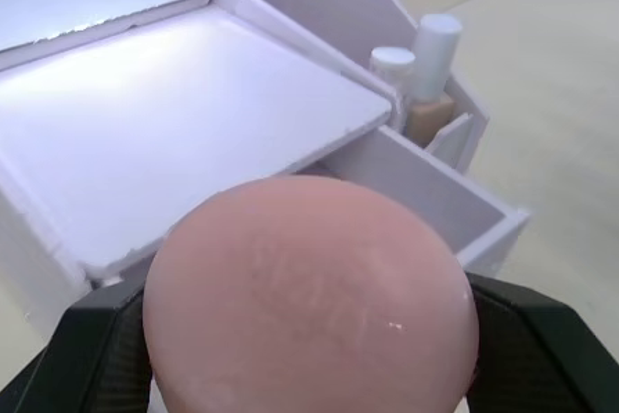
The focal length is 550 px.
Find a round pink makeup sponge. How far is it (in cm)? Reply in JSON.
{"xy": [312, 315], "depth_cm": 8.2}
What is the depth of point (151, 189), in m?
0.194
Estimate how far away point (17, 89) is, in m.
0.234
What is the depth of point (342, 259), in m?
0.088
